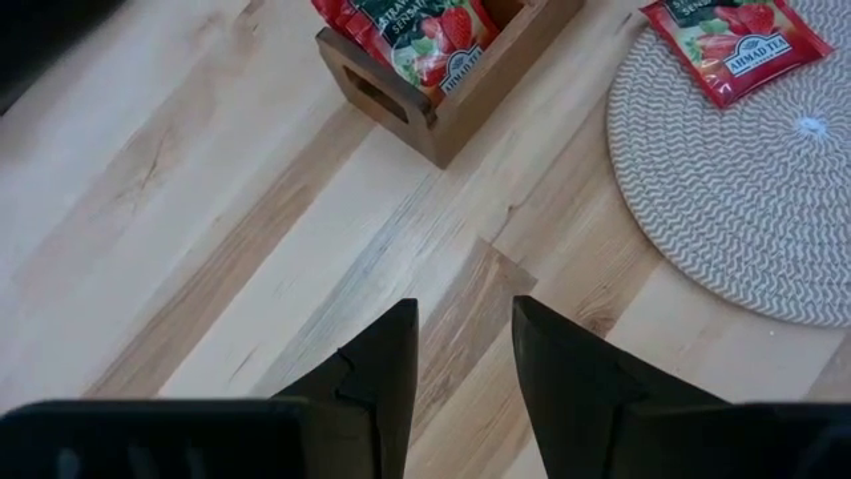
### left or right for the red tea sachet at (742, 40)
right

### Where is the red tea sachet at (742, 40) vertically relative to where my hand is pointing, in the wrist camera image? A rough figure will do.
3 inches up

### to get to the wooden tray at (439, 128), which way does the gripper go and how far on each axis
A rough figure will do.
0 inches left; 1 inch up; 5 inches forward

### how far is the red tea sachet at (742, 40) in front of gripper along the direction its pointing
A rough figure will do.
6 inches

